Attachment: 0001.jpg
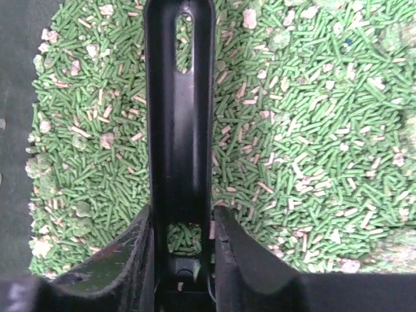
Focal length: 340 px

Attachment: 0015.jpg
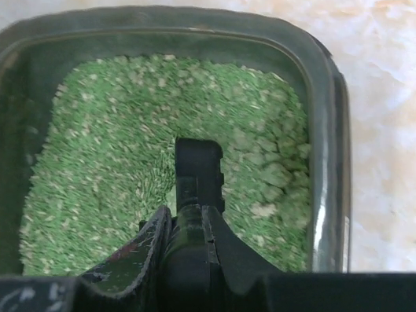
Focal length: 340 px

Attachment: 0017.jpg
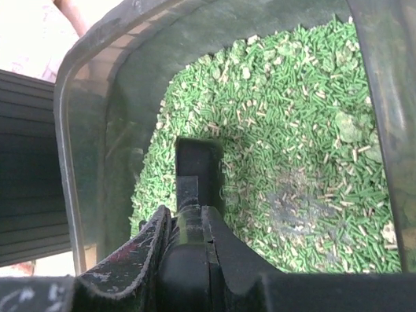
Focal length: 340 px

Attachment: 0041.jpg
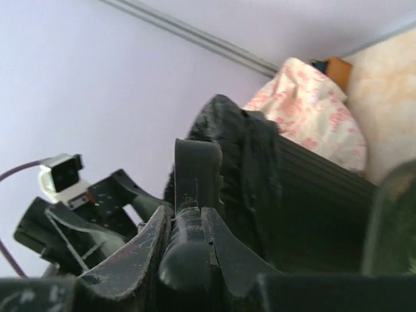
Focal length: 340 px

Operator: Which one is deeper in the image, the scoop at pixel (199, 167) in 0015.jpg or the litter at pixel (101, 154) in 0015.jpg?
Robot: the litter
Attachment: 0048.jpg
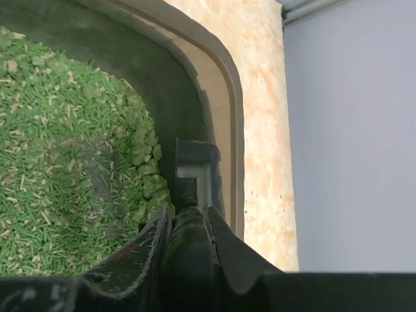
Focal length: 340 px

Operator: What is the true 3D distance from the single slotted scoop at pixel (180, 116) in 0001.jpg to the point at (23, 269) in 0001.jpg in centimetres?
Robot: 11.9 cm
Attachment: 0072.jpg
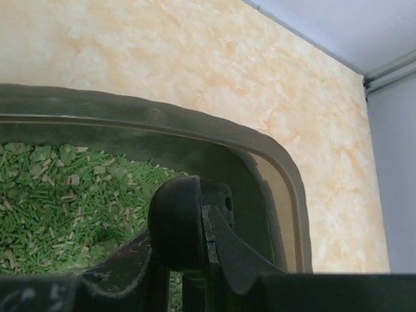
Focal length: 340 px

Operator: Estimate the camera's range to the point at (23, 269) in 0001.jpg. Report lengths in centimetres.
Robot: 16.4 cm
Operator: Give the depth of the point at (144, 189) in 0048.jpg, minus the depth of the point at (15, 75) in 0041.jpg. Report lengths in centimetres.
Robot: -57.4 cm
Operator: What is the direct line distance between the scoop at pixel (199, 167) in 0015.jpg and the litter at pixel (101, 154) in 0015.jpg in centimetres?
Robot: 13.0 cm
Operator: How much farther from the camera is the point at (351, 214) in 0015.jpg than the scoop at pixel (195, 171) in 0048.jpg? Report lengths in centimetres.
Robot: 9.7 cm
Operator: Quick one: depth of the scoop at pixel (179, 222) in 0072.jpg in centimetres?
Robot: 9.3 cm
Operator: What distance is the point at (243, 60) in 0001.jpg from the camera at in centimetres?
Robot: 14.1 cm
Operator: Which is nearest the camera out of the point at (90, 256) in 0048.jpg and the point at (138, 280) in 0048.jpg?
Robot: the point at (138, 280) in 0048.jpg
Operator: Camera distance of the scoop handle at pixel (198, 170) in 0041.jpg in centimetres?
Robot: 18.6 cm
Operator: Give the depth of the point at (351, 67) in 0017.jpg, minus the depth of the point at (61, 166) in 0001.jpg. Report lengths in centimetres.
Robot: 3.6 cm
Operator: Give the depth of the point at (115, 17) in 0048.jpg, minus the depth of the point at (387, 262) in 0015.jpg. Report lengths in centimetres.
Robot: -6.8 cm
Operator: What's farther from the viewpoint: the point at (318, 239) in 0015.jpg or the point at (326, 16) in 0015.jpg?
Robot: the point at (326, 16) in 0015.jpg
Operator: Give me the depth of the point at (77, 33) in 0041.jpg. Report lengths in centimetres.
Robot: 88.7 cm
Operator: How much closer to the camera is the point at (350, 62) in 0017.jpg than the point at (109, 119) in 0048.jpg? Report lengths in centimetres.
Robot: 7.5 cm
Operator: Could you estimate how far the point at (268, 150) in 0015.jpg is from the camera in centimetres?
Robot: 27.6 cm
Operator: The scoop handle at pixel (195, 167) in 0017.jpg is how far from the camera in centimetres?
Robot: 18.8 cm
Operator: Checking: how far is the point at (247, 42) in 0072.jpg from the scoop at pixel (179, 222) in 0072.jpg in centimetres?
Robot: 35.8 cm
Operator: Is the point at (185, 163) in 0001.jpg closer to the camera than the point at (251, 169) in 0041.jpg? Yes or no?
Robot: yes
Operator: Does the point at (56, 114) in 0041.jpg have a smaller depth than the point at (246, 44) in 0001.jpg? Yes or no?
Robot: no
